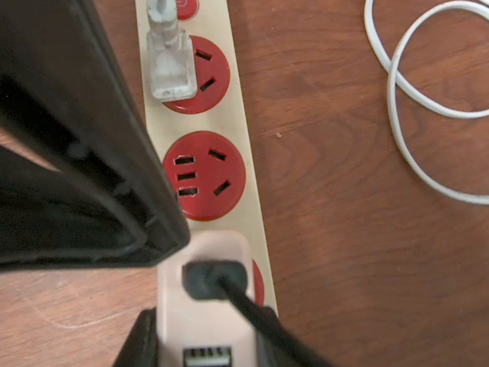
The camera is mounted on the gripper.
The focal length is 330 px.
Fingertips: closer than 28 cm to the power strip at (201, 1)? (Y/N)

Y

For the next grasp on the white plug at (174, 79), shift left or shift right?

left

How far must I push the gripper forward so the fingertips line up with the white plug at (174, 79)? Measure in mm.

roughly 74 mm

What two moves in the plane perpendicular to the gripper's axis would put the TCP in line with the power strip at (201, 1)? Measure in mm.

6 mm left, then 75 mm up

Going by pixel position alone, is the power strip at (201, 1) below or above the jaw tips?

above

